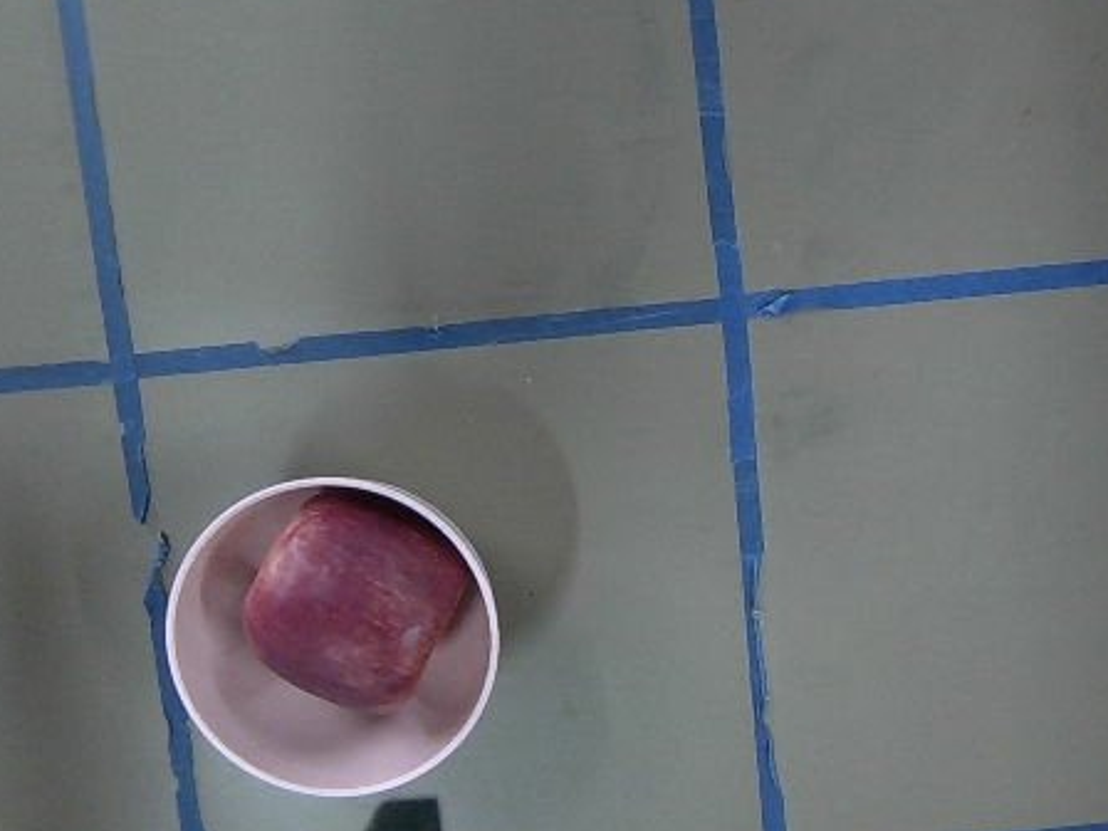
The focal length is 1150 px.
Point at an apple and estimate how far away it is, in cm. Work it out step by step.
Position in the image: (357, 589)
Edge pixels: (301, 689), (404, 508)
Size in the image = √((404 - 301)² + (689 - 508)²) = 208 px
Real size ≈ 7.6 cm
Depth = focal length · real size / size in the image = 1150 · 7.6 / 208 = 42.0 cm
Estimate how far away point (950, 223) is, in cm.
45.9
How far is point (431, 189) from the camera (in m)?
0.45
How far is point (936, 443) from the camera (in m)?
0.47
